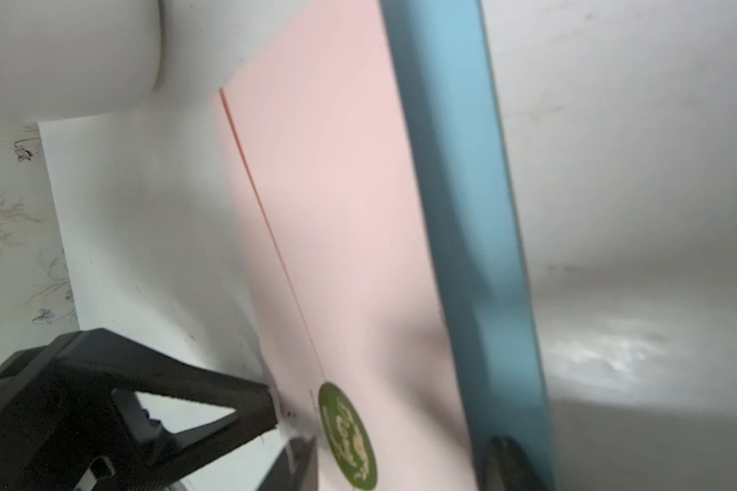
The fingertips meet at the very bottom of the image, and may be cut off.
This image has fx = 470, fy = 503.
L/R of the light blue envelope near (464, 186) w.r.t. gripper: Right
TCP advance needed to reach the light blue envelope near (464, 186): 0.022 metres
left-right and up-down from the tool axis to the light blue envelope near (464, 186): 0.014 metres right, then 0.048 metres up
